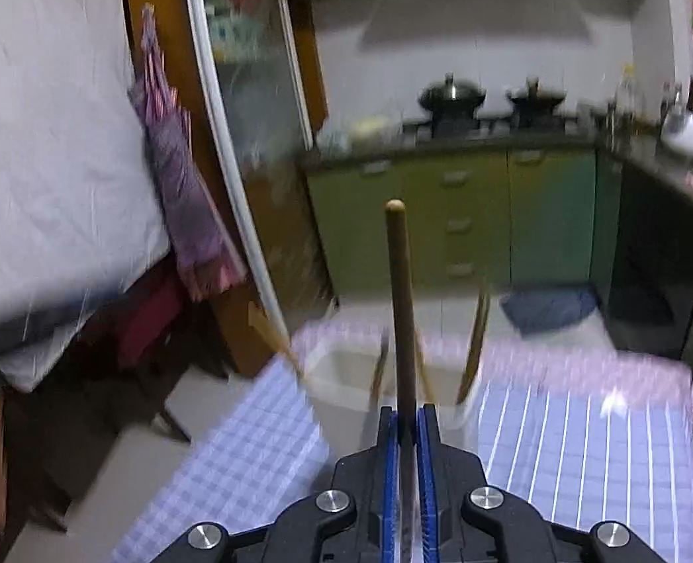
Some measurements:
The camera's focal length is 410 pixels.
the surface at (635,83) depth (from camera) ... 1.58 m.
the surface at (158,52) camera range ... 1.08 m.
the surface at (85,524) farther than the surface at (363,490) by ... 1.07 m.
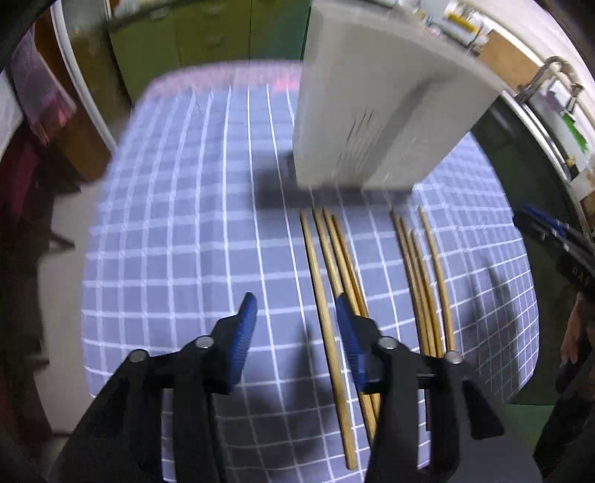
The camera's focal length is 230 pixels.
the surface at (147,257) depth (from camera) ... 0.17 m.
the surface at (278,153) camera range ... 0.23 m.
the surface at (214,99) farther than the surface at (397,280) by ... 0.06 m.
